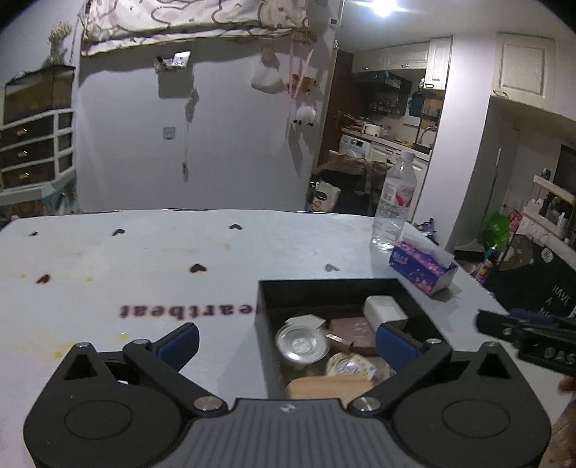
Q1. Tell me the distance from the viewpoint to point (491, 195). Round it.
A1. 134 cm.

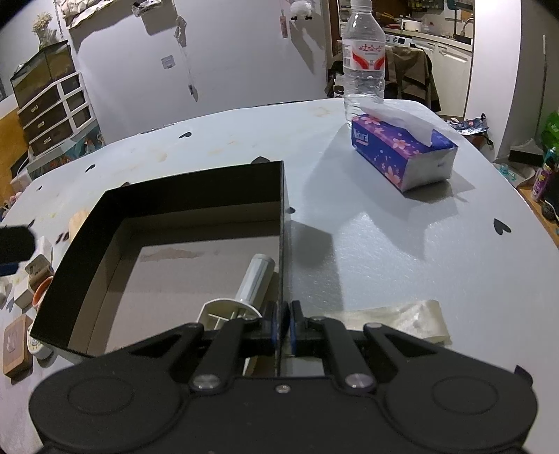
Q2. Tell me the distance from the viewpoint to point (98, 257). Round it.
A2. 21 cm.

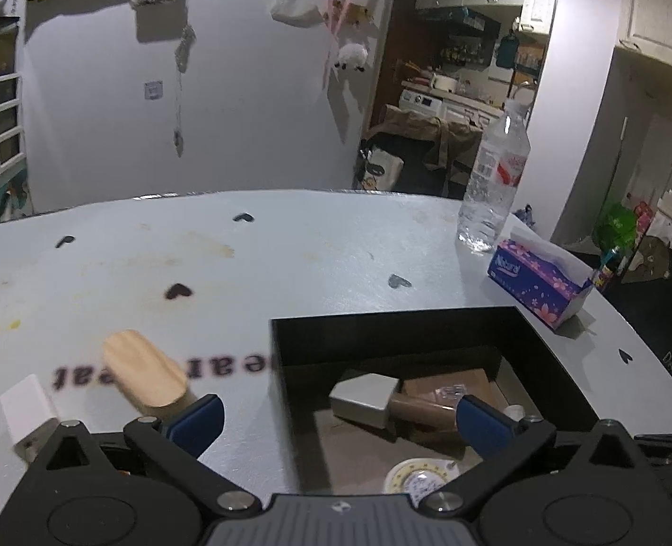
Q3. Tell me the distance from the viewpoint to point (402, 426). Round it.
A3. 23 cm.

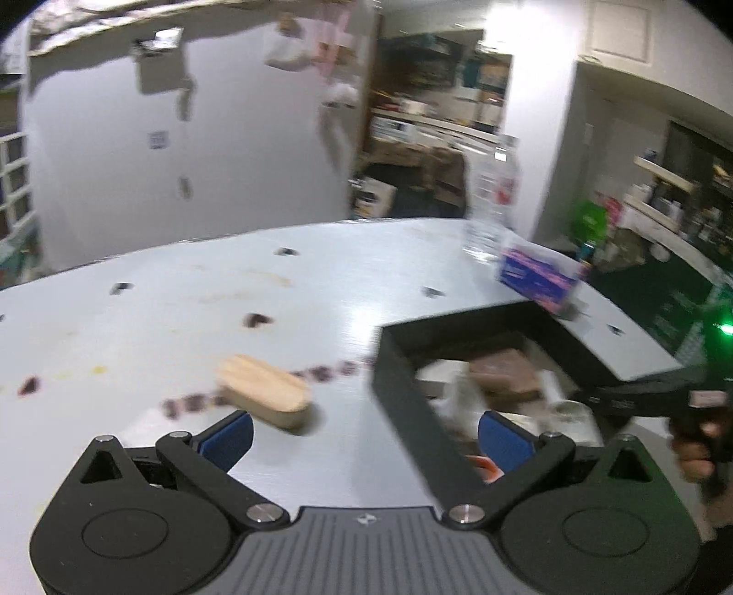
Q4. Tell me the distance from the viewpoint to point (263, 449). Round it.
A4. 25 cm.

